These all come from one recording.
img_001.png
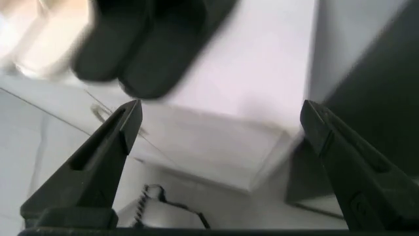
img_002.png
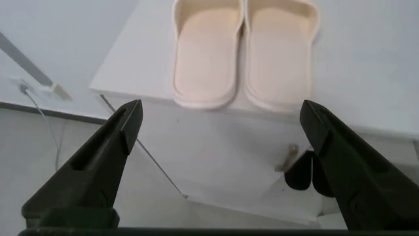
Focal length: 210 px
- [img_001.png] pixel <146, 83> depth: 29.2 cm
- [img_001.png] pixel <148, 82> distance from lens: 29.2 cm
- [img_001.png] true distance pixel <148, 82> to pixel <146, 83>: 0.3 cm
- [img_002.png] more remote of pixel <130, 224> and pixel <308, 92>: pixel <130, 224>
